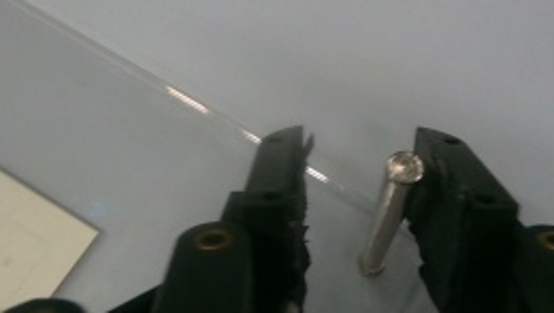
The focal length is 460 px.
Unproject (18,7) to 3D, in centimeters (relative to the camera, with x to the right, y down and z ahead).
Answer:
(-10.8, -6.2, 19.9)

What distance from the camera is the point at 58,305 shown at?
0.214 ft

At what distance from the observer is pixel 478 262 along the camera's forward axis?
0.07 meters

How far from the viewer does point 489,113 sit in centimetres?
15.2

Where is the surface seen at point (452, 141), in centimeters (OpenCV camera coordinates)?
(3.7, -0.3, 9.6)

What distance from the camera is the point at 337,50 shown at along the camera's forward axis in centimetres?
17.1

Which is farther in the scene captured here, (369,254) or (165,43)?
(165,43)

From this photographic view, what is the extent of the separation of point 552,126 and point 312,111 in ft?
0.27

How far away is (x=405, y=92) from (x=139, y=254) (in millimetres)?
103

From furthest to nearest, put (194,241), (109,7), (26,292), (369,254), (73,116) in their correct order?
(109,7) > (73,116) > (26,292) > (369,254) > (194,241)

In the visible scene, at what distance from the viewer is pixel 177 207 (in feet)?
0.49

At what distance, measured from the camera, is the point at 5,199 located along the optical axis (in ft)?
0.52

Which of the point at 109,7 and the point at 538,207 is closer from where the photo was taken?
the point at 538,207

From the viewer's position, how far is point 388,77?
0.16 meters

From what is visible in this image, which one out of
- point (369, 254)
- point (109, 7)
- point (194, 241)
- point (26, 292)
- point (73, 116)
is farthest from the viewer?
point (109, 7)

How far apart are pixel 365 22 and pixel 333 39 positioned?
0.58 inches

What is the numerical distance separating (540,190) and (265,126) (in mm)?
91

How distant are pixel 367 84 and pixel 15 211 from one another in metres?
0.12

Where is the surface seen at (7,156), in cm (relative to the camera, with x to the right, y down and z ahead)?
(-9.3, 0.0, 16.7)

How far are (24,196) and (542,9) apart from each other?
19.7 cm

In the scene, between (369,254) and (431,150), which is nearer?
(431,150)

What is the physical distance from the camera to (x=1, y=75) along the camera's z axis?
184 millimetres

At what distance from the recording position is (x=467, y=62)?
0.530ft
